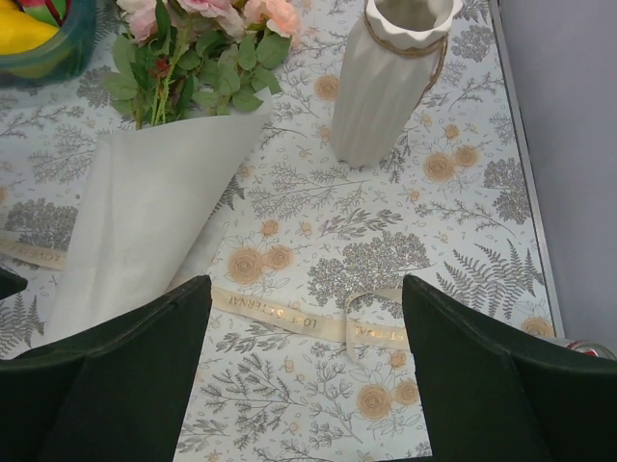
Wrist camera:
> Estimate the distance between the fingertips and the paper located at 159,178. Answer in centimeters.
30
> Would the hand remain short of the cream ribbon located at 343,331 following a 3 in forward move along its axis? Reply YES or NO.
YES
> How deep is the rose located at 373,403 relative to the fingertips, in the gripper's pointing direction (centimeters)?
5
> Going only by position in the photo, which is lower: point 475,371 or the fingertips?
point 475,371
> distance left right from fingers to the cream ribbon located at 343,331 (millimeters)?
42 to the right
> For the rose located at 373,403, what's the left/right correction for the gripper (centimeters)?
8 to the right
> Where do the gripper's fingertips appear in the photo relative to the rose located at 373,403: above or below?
above
